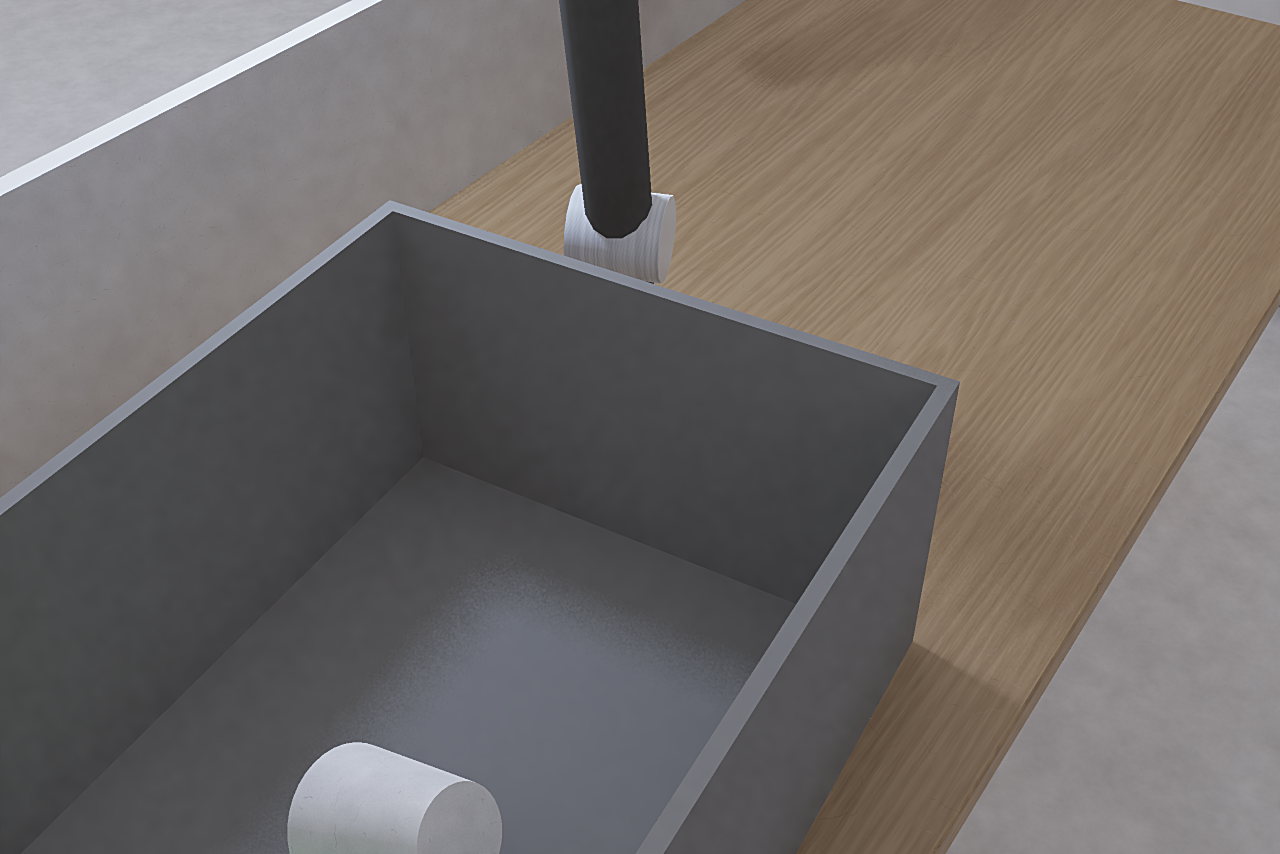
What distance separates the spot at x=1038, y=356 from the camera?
Approximately 121 cm.
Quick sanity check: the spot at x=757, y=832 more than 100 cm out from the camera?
No.
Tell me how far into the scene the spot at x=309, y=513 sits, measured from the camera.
Looks like 100 cm.
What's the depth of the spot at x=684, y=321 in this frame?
Approximately 90 cm.
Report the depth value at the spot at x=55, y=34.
The depth is 348 cm.
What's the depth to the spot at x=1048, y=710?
194 cm.
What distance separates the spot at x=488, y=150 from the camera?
Depth: 143 cm.
